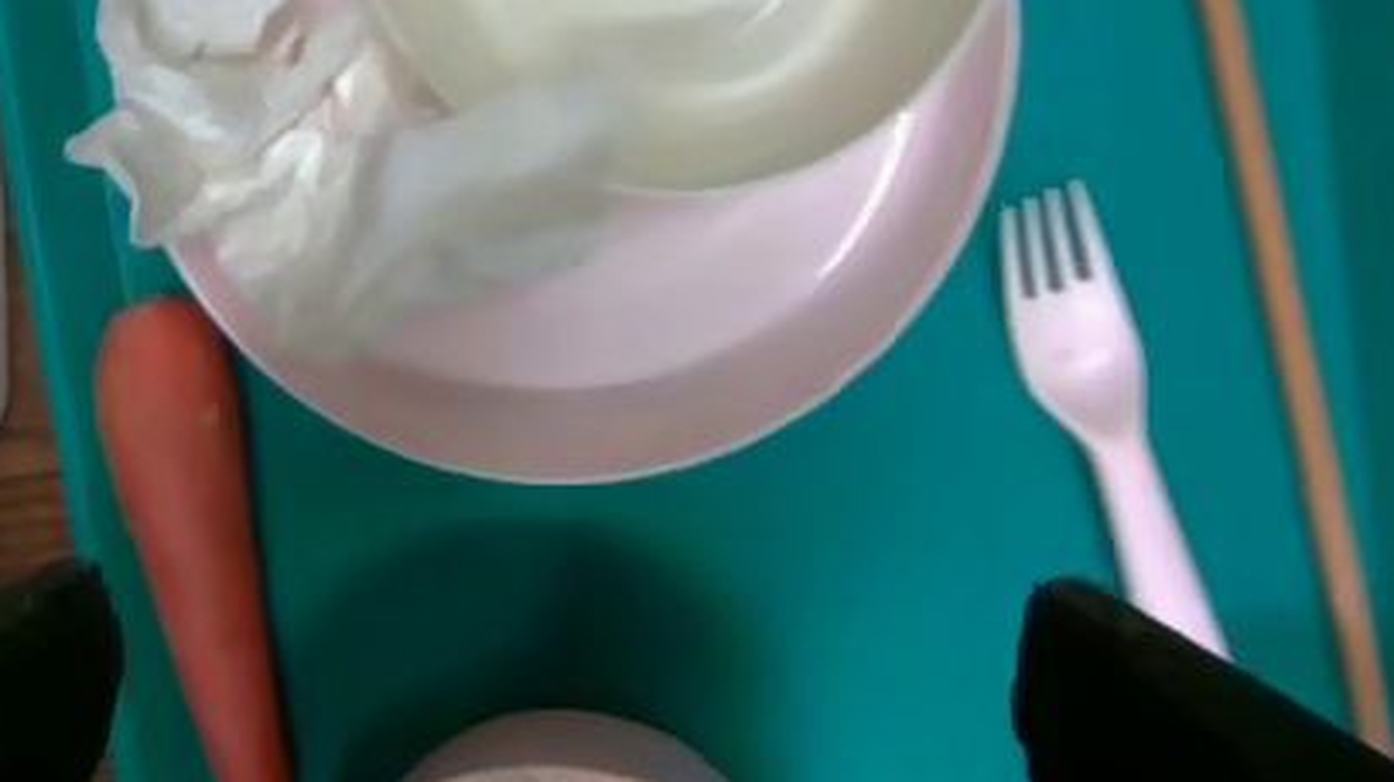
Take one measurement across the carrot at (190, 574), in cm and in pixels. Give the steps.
Physical size ≈ 2.3 cm
Opposite edges: (150, 581), (257, 563)
Size in pixels = √((257 - 150)² + (581 - 563)²) = 109 px
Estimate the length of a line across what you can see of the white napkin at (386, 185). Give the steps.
Physical size ≈ 8.8 cm
Opposite edges: (98, 37), (556, 273)
Size in pixels = √((556 - 98)² + (273 - 37)²) = 515 px
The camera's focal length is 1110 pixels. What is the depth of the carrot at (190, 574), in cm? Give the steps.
Depth = focal length · physical size / size in pixels = 1110 · 2.3 / 109 = 23.4 cm
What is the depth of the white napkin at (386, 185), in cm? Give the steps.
Depth = focal length · physical size / size in pixels = 1110 · 8.8 / 515 = 19.0 cm
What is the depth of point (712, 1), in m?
0.241
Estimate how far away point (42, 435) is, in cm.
26.6
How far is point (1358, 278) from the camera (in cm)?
24.0
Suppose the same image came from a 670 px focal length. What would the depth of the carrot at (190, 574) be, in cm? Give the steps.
Depth = focal length · physical size / size in pixels = 670 · 2.3 / 109 = 14.1 cm
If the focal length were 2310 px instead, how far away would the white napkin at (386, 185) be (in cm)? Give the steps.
Depth = focal length · physical size / size in pixels = 2310 · 8.8 / 515 = 39.5 cm
